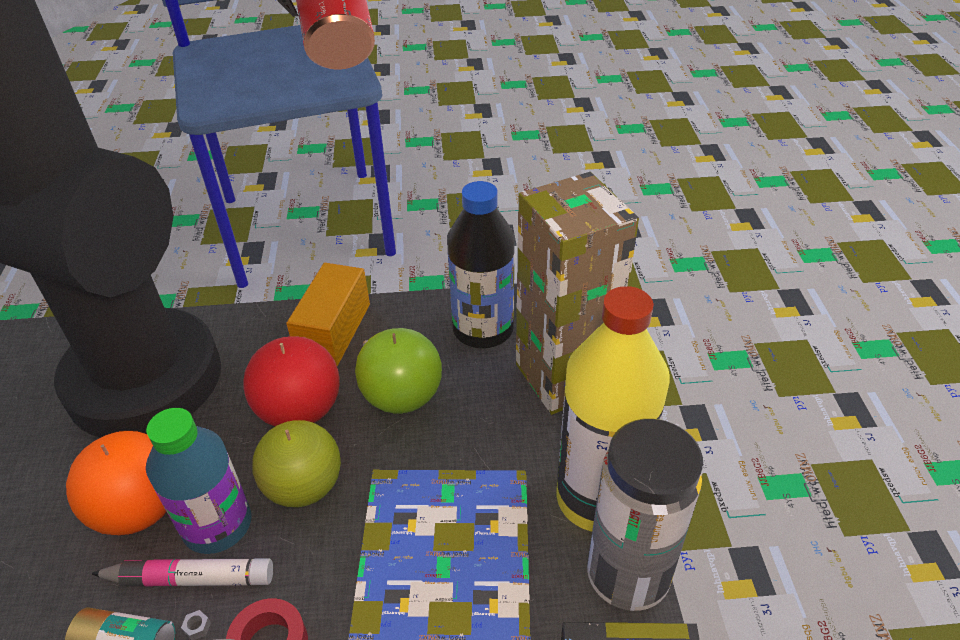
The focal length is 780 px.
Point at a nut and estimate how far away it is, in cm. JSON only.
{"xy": [193, 619], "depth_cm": 55.0}
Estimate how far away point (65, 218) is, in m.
0.518
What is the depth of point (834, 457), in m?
1.537
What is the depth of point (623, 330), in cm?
47.2
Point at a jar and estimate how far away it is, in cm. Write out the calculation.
Location: (643, 512)
Opposite edges: (596, 506), (689, 522)
Size in pixels = sqrt((689 - 596)**2 + (522 - 506)**2) = 94 px
Physical size ~ 5.7 cm
Depth = focal length * physical size / size in pixels = 780 * 5.7 / 94 = 47.3 cm
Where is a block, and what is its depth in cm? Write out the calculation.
Location: (331, 308)
Opposite edges: (306, 290), (359, 322)
Size in pixels = sqrt((359 - 306)**2 + (322 - 290)**2) = 62 px
Physical size ~ 5.9 cm
Depth = focal length * physical size / size in pixels = 780 * 5.9 / 62 = 74.2 cm
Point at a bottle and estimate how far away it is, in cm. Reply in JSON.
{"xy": [481, 269], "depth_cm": 67.2}
